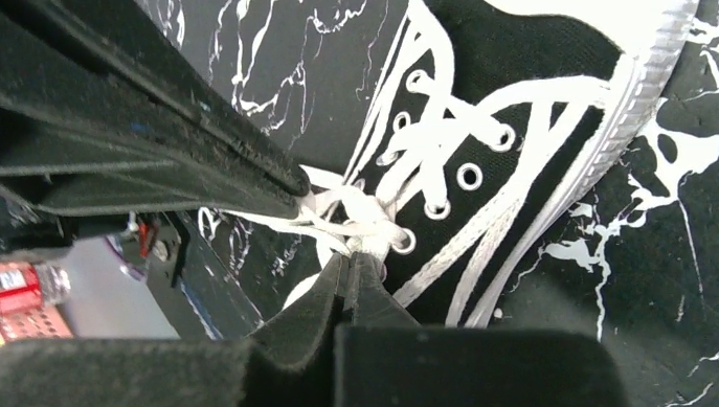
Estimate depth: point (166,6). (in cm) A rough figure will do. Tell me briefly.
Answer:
Seen from the camera, point (166,6) lies at a depth of 37 cm.
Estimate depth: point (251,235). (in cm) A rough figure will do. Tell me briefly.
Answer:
Seen from the camera, point (251,235) lies at a depth of 33 cm.
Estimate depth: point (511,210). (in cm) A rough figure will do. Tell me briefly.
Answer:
Seen from the camera, point (511,210) lies at a depth of 14 cm.
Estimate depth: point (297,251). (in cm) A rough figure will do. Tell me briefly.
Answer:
Seen from the camera, point (297,251) lies at a depth of 29 cm.
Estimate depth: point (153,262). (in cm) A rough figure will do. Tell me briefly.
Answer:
Seen from the camera, point (153,262) lies at a depth of 45 cm.
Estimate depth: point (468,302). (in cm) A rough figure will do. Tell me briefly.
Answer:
Seen from the camera, point (468,302) lies at a depth of 15 cm.
